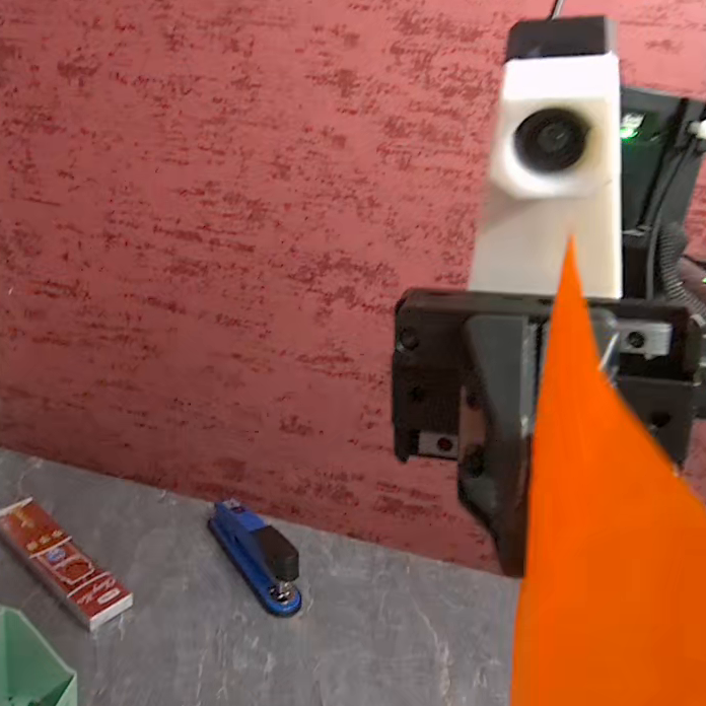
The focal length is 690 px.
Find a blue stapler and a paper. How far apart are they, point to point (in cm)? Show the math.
Blue stapler: pixel (263, 552), depth ~ 70.7 cm
Paper: pixel (668, 683), depth ~ 7.1 cm
Offset across the image ~ 18.8 cm
Depth offset = 70.7 - 7.1 = 63.6 cm
Distance = sqrt(offset across the image**2 + depth offset**2) = sqrt(18.8**2 + 63.6**2) = 66.3 cm
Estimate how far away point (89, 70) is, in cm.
71.0
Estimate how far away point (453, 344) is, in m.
0.23
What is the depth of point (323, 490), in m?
0.84
